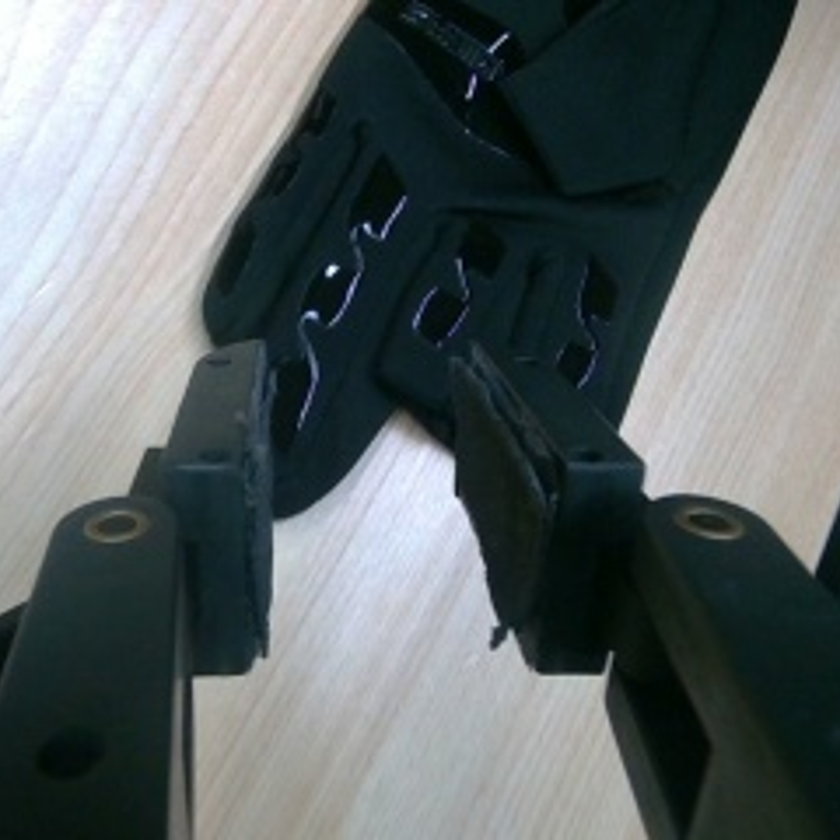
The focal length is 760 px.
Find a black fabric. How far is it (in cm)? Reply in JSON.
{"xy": [470, 211], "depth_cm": 16.6}
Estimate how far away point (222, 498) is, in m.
0.079
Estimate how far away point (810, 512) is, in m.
0.190
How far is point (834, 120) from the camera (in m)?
0.214
